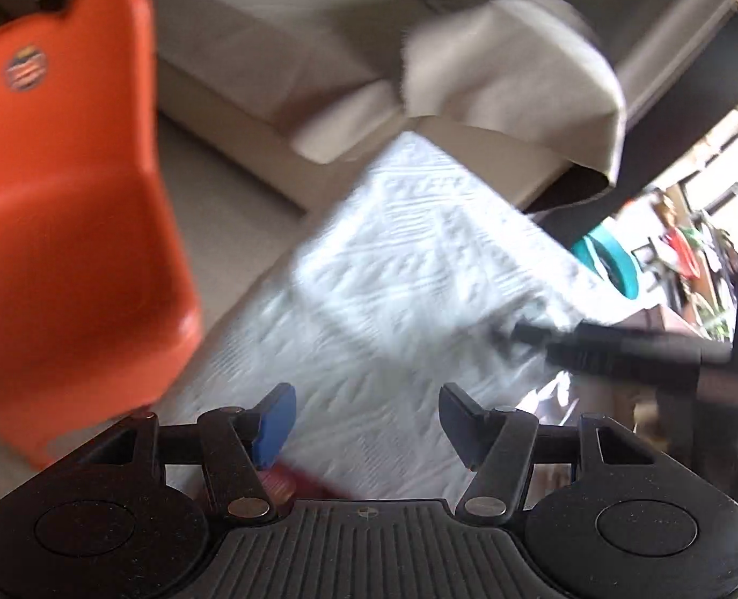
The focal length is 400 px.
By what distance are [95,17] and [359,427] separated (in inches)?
18.07

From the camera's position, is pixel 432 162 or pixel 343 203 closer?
pixel 343 203

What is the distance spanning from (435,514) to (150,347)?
1.261ft

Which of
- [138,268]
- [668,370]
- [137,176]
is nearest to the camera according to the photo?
[668,370]

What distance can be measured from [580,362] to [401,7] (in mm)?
904

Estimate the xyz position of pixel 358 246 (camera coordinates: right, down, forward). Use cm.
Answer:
(-0.7, -3.5, 26.0)

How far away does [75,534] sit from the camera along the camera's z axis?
45 millimetres

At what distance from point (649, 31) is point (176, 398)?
3.395 ft

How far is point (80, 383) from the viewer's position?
31.9 centimetres

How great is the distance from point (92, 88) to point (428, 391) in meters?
0.462

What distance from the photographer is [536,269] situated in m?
0.335

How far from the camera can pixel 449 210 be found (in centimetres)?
31.8

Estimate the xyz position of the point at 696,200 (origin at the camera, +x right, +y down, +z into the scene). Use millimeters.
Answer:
(2861, -852, 2547)

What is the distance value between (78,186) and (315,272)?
39.7cm

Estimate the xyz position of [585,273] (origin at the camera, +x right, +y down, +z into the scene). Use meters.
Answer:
(0.224, -0.026, 0.372)

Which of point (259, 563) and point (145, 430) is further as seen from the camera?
point (145, 430)

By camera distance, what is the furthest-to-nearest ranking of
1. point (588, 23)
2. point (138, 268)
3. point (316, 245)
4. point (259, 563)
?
point (588, 23), point (138, 268), point (316, 245), point (259, 563)

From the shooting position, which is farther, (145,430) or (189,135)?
(189,135)

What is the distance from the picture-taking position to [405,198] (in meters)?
0.303

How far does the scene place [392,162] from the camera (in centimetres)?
31.8

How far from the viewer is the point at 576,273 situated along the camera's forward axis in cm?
36.3

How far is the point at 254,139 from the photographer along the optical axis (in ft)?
2.501

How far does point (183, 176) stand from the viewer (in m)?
0.817
